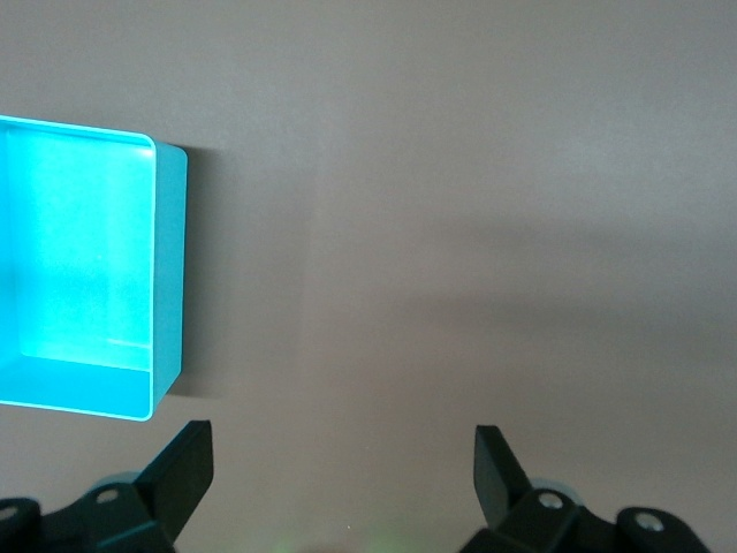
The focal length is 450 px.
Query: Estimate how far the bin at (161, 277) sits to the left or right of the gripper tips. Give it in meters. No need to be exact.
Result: 0.23 m to the left.
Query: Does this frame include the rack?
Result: Nope.
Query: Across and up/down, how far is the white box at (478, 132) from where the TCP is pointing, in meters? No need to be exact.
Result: I can't tell, because I don't see any white box.
